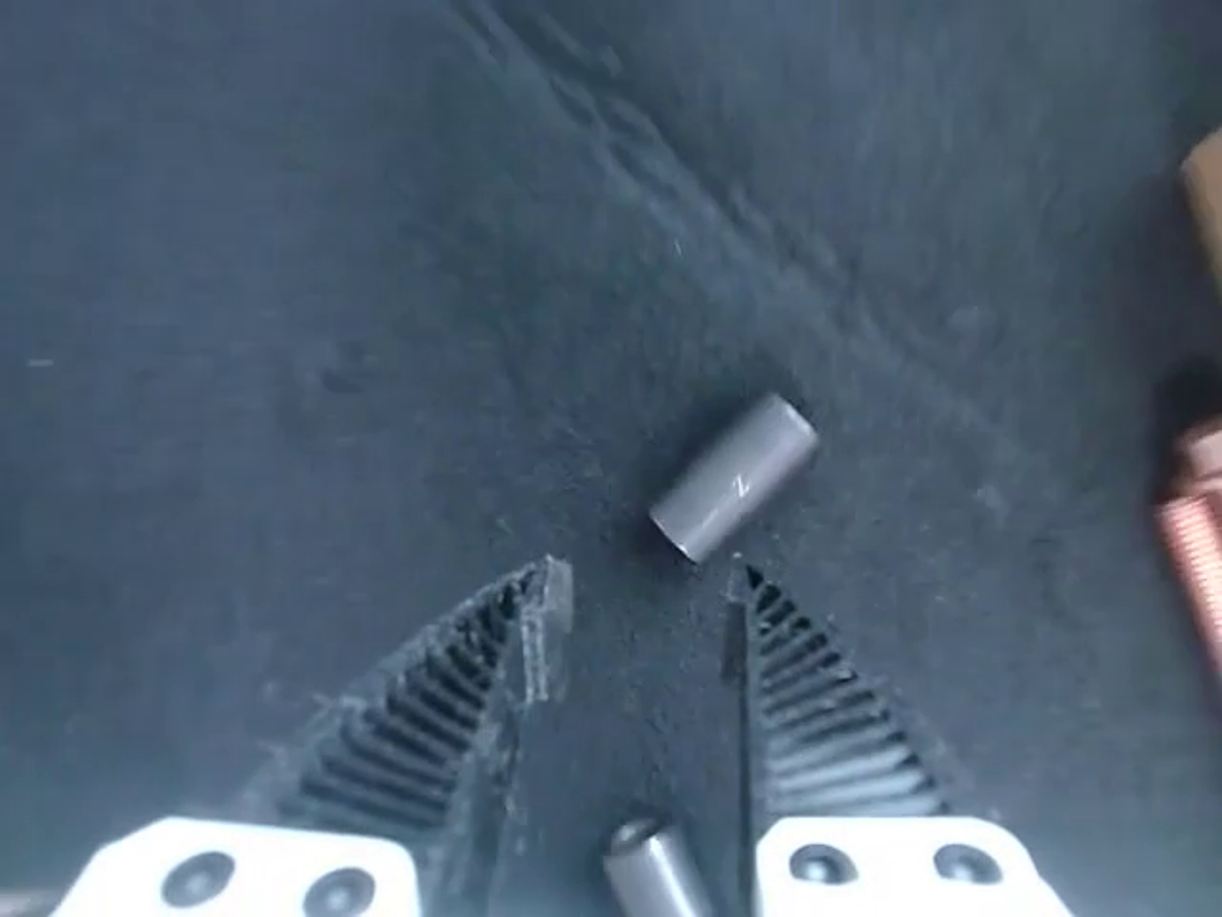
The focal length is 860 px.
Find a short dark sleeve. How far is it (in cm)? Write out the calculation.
Location: (736, 480)
Edge pixels: (669, 542), (799, 412)
Size in pixels = √((799 - 669)² + (542 - 412)²) = 184 px
Real size ≈ 3.8 cm
Depth = focal length × real size / size in pixels = 860 × 3.8 / 184 = 17.8 cm
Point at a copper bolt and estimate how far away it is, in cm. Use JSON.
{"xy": [1194, 545], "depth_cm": 17.6}
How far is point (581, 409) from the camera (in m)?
0.20
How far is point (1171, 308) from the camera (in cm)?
18.2
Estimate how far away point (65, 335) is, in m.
0.22
